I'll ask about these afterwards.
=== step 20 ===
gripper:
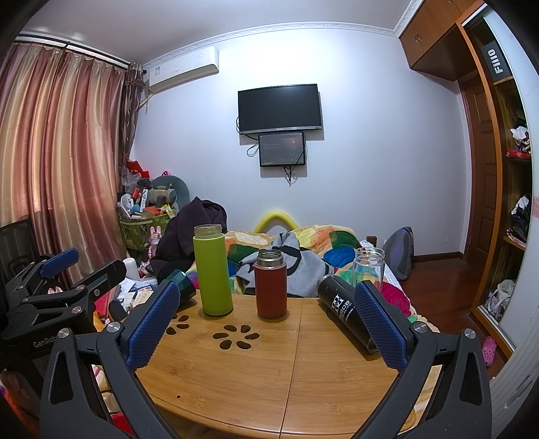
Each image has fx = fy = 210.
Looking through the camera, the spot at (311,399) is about 0.2 m away.
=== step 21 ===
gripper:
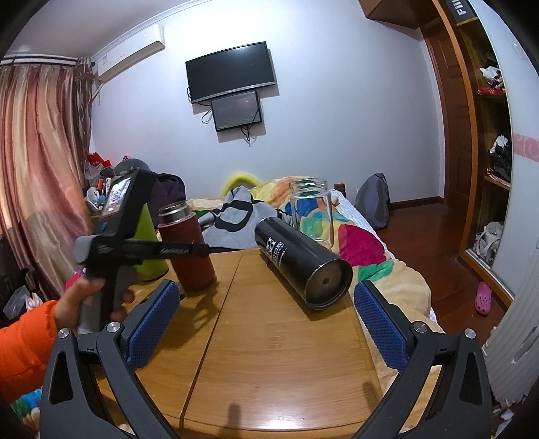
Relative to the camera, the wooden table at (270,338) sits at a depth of 0.2 m.
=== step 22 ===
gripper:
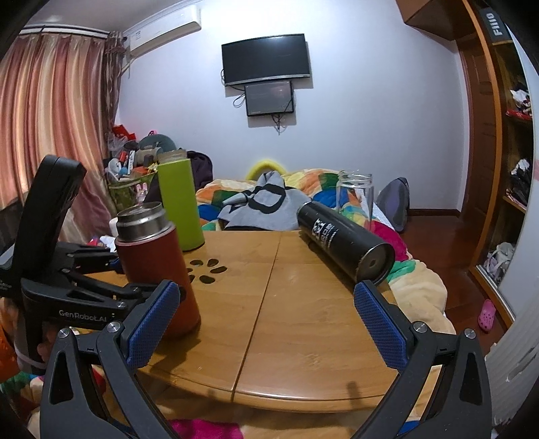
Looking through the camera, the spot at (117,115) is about 1.7 m away.
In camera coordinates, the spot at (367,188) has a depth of 0.3 m.
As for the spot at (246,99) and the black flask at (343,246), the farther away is the spot at (246,99).
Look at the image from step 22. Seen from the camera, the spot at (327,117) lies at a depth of 1.6 m.
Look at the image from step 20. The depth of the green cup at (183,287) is 0.4 m.
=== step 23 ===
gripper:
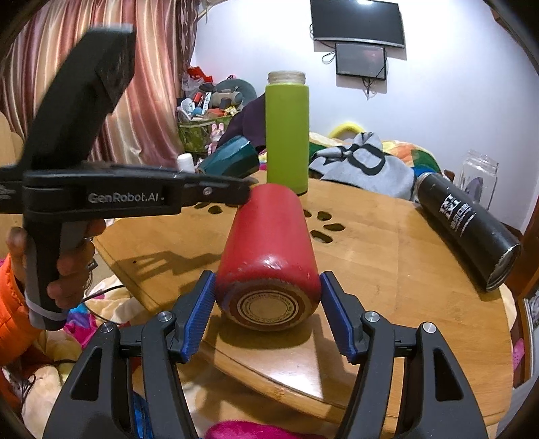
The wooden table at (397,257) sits 0.2 m from the camera.
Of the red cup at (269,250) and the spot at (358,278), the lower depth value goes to the red cup at (269,250).
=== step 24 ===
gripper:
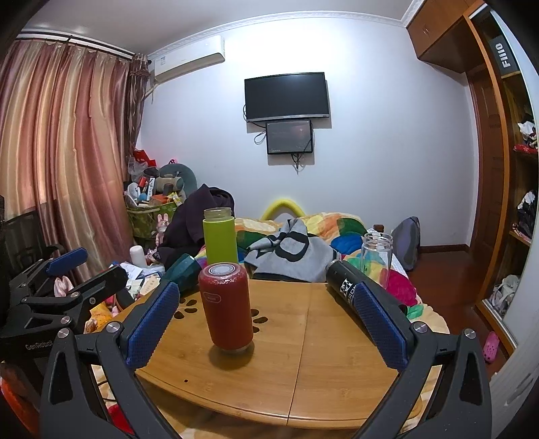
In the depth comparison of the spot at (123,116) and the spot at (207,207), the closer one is the spot at (207,207).
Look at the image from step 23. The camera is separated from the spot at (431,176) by 0.2 m.
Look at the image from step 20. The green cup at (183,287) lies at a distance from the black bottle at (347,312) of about 0.3 m.
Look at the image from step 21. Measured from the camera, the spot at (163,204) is 1.0 m away.
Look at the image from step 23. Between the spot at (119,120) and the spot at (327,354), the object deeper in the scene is the spot at (119,120).
